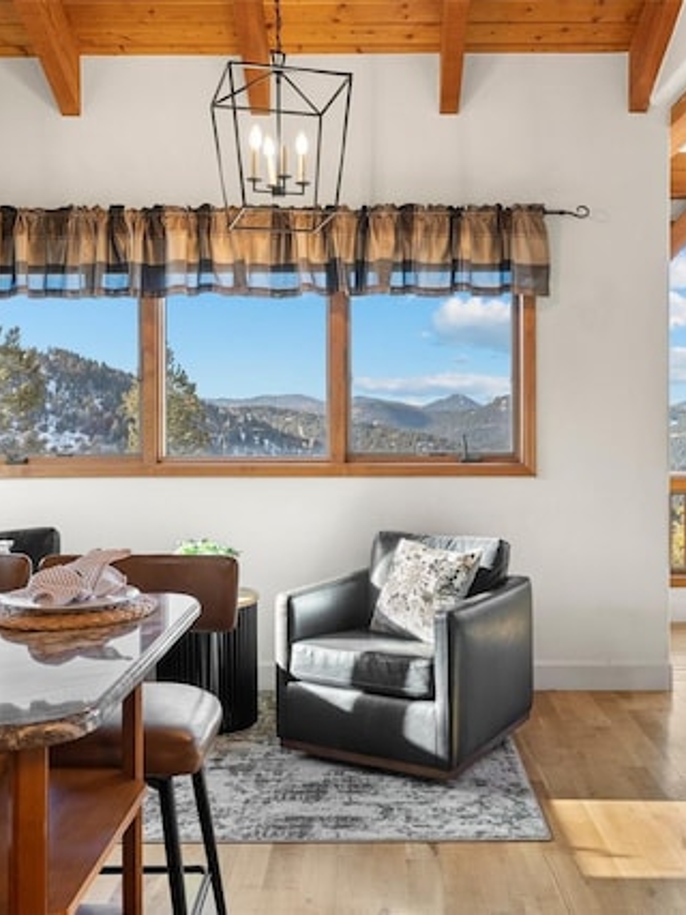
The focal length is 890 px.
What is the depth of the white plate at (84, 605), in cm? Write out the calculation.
Edge pixels: (0, 602), (142, 595)
Actual span ≈ 27.0 cm
Span in the image = √((142 − 0)² + (602 − 595)²) = 142 px
Depth = focal length × actual span ÷ span in the image = 890 × 27.0 ÷ 142 = 169.2 cm
